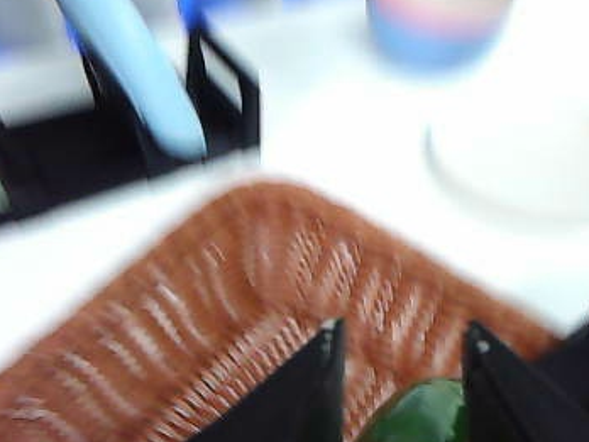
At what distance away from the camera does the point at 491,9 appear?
2.270 ft

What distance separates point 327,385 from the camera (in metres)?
0.111

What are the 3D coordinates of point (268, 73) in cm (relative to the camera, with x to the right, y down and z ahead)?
(-2.5, -14.3, 75.0)

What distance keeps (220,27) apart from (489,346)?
732 millimetres

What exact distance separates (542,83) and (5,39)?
0.517m

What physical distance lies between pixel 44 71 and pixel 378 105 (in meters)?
0.302

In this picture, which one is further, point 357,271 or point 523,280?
point 523,280

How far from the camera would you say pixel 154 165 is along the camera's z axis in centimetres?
61.4

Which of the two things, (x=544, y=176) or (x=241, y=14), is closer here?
(x=544, y=176)

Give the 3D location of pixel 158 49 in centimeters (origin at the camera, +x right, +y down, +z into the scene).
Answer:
(-8.8, -11.2, 51.8)

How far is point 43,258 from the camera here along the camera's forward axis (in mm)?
565

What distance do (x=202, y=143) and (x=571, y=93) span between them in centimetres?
36.3

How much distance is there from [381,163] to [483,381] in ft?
1.830

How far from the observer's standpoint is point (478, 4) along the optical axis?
0.683 meters

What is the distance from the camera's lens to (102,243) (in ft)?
1.891

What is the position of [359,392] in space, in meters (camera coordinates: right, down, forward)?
(0.037, 0.097, 0.438)

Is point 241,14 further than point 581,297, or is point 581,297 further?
point 241,14

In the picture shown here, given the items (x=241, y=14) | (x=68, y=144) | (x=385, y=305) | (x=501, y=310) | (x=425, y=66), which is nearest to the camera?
(x=501, y=310)

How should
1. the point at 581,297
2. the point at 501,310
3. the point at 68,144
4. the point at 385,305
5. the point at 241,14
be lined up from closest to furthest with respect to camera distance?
the point at 501,310 < the point at 385,305 < the point at 581,297 < the point at 68,144 < the point at 241,14

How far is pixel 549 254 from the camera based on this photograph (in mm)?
580

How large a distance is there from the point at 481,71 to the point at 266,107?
0.768ft

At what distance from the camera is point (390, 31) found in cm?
72.6

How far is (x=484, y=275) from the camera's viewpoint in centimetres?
56.3
